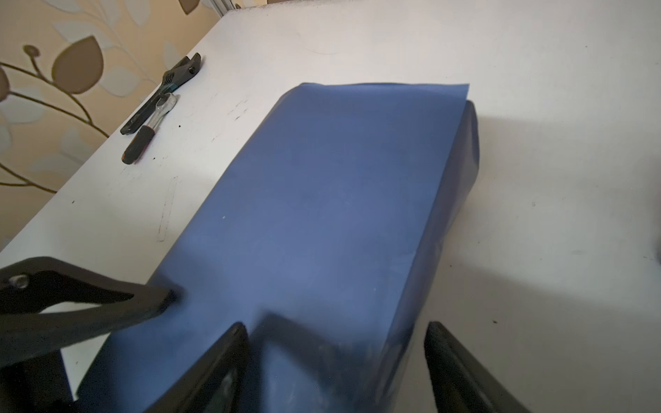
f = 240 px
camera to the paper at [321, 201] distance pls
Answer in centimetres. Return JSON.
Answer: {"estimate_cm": 11.5}
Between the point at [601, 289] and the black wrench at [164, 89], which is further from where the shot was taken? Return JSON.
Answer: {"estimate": "black wrench at [164, 89]"}
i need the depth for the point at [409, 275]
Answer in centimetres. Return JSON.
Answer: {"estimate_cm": 8.5}
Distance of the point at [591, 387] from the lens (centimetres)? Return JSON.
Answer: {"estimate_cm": 10.7}
